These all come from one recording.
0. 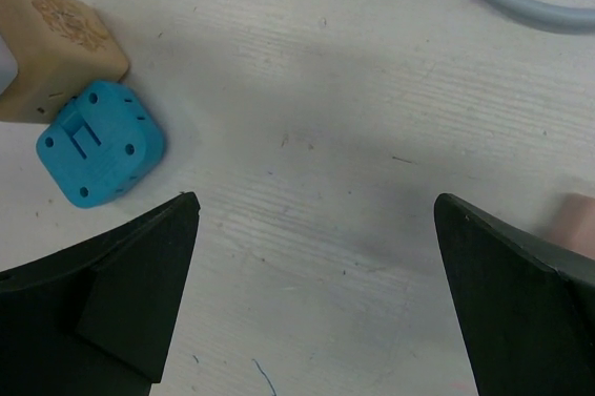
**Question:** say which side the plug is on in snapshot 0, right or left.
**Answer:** left

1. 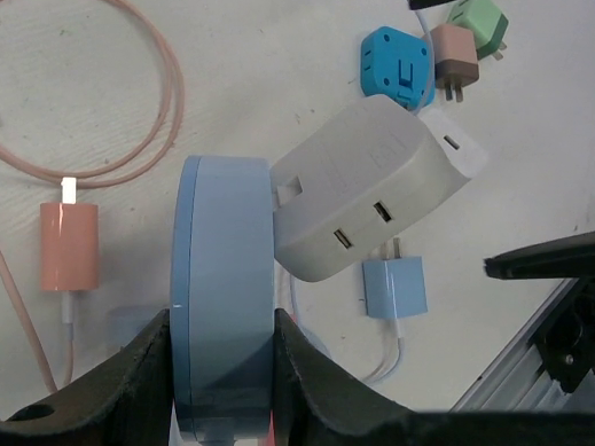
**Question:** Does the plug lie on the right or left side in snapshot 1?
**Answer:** right

